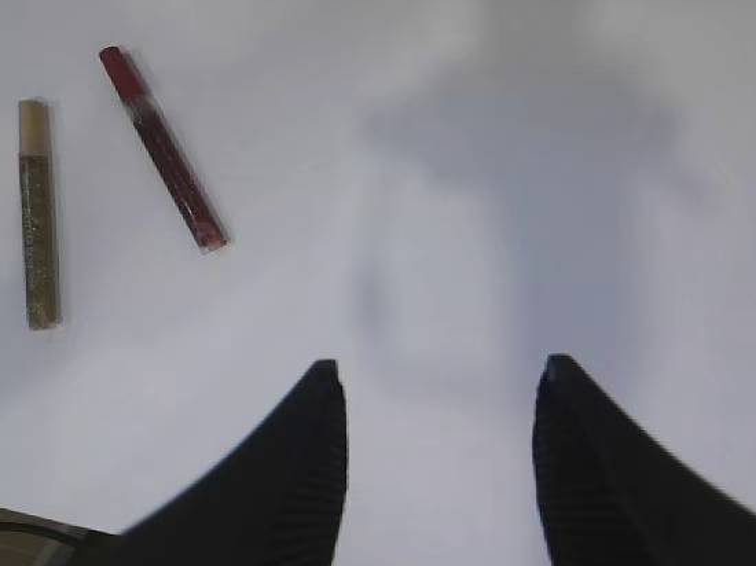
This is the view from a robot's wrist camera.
the red glitter glue tube along-axis offset from the jaw tips (inches) = 10.2
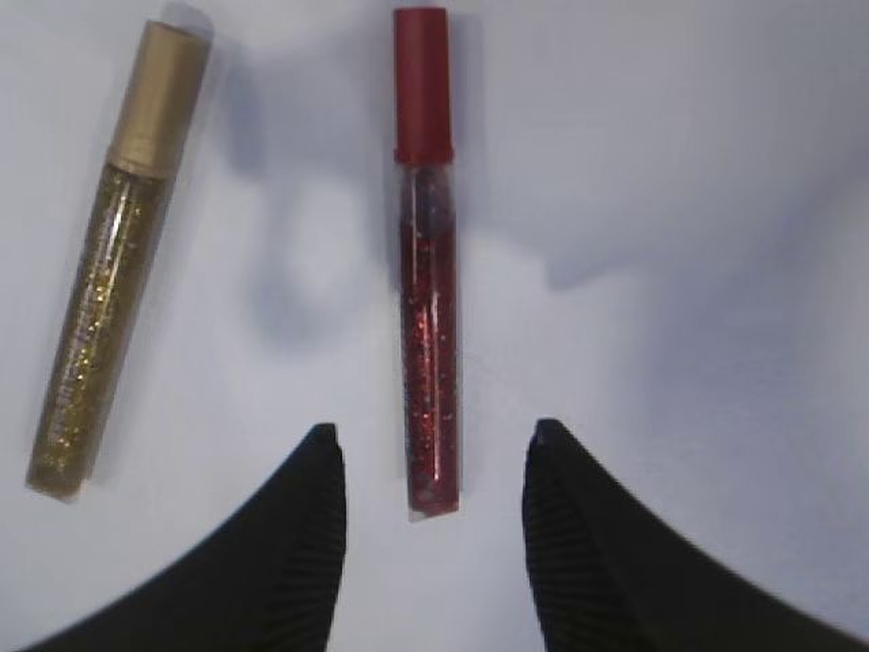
the red glitter glue pen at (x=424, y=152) along-axis offset from the jaw tips (inches) = 2.0
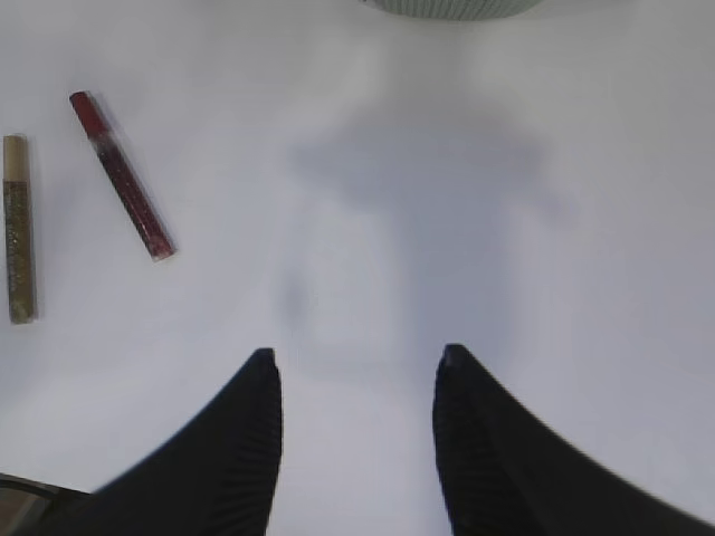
the red glitter glue tube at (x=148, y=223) along-axis offset from the jaw tips (inches) = 9.9
